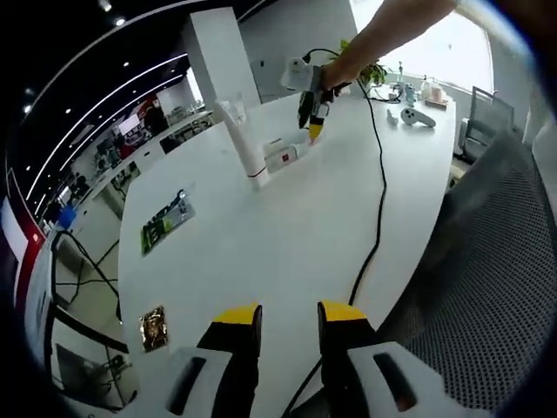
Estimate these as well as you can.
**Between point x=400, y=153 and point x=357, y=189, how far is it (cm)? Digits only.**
18.2

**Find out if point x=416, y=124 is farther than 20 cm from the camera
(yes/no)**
yes

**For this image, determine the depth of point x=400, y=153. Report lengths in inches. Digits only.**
13.5

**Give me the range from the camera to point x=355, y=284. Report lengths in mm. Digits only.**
183

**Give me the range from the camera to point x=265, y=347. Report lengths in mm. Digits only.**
158

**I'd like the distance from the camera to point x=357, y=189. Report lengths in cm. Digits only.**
29.1

